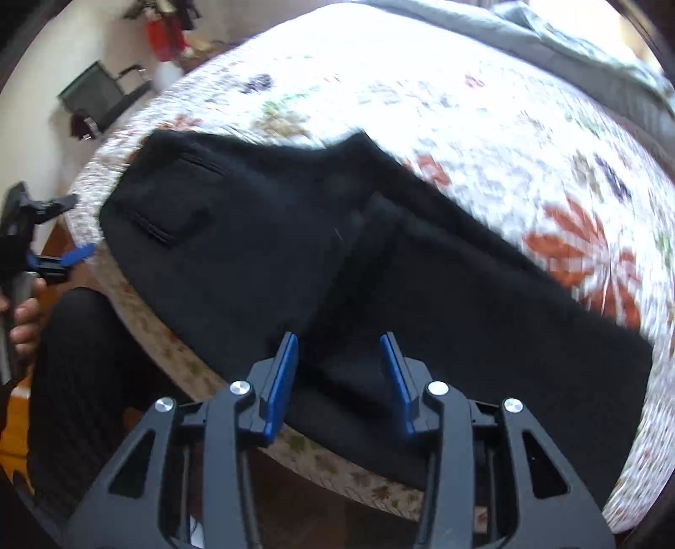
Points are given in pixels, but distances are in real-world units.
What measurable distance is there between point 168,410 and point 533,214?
272 mm

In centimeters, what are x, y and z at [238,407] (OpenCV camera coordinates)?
(-3.2, 4.1, 7.0)

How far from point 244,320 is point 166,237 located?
12.6 cm

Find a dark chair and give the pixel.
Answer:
(97, 93)

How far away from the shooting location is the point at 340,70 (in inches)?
13.70

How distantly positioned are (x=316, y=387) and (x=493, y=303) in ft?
0.409

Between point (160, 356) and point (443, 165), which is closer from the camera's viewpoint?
point (160, 356)

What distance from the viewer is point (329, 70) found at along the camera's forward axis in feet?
1.160

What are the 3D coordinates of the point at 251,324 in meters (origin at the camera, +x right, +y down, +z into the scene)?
(-0.057, 0.031, 0.162)

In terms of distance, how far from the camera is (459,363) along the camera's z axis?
13.7 centimetres

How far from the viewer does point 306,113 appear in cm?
28.2

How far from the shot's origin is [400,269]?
6.57 inches

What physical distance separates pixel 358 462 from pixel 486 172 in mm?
258

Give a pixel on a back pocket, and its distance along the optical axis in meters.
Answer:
(177,211), 0.214 meters

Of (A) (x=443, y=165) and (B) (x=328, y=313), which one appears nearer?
(B) (x=328, y=313)

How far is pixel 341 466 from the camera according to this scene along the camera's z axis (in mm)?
132

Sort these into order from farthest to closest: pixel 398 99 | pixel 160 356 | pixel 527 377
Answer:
pixel 398 99 > pixel 160 356 > pixel 527 377

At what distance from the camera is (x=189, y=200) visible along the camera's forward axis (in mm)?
219

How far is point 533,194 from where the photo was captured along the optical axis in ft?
0.604
